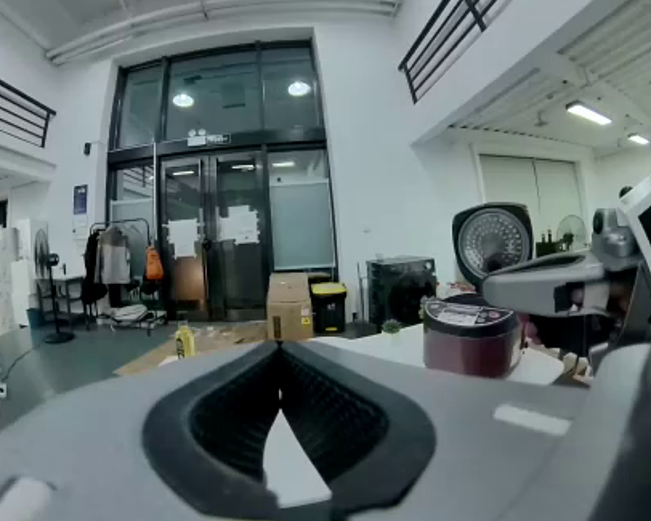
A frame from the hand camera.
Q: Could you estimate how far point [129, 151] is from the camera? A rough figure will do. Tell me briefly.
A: Close to 2.6 m.
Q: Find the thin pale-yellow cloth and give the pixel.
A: I can't see the thin pale-yellow cloth here.
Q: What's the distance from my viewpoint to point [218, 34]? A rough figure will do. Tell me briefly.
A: It's about 2.5 m away.
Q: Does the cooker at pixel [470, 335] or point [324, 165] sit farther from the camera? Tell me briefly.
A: Point [324, 165] is further.
